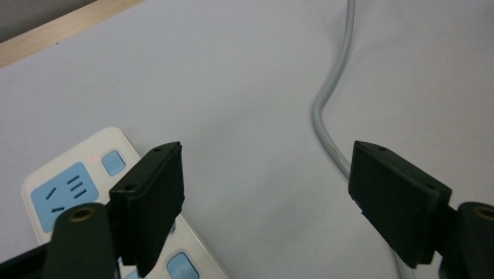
Measured across, the blue switch located at (112, 161) comes to 11 millimetres.
The camera depth at the blue switch located at (112, 161) is 166 millimetres.
